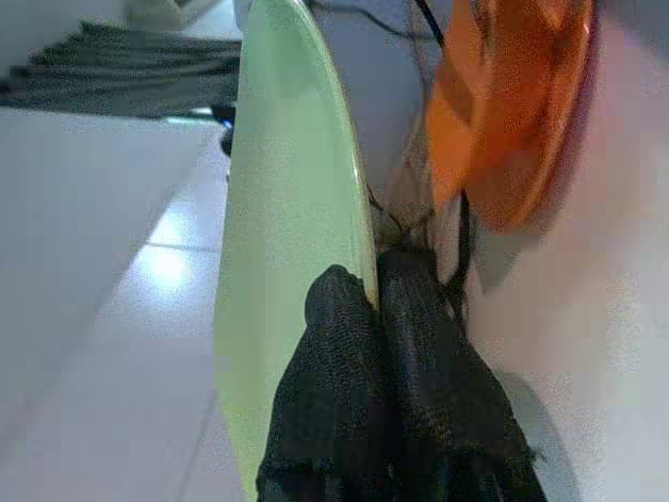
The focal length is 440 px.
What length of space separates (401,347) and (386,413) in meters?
0.01

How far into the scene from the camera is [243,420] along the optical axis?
22.7 centimetres

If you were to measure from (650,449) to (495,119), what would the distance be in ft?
0.66

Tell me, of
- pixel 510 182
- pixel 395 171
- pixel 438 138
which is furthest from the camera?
pixel 395 171

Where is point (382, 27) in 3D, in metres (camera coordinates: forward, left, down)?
(0.469, -0.053, -0.243)

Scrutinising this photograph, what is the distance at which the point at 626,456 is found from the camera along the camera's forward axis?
0.19 m

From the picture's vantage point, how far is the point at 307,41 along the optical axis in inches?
4.16

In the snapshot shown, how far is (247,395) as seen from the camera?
22.4 centimetres

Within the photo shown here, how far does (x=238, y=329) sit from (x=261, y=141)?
106mm

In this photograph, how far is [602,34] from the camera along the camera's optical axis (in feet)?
0.77

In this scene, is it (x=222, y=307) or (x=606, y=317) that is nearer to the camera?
(x=606, y=317)

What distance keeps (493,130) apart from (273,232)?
17.8 cm

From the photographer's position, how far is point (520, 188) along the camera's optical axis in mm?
301

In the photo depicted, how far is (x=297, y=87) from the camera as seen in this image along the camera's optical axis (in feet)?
0.51

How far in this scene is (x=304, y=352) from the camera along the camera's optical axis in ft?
0.23

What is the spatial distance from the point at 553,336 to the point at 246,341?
0.609 feet

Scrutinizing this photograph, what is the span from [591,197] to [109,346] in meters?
0.91

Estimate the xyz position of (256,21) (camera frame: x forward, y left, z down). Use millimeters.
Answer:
(174, 32, -93)

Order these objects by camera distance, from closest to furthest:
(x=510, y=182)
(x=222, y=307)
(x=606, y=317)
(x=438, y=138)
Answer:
(x=606, y=317)
(x=222, y=307)
(x=510, y=182)
(x=438, y=138)

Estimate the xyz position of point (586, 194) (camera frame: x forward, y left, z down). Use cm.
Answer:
(23.7, -13.9, -3.1)

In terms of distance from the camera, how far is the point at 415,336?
67 mm

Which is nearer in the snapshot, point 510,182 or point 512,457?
point 512,457

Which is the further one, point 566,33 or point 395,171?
point 395,171
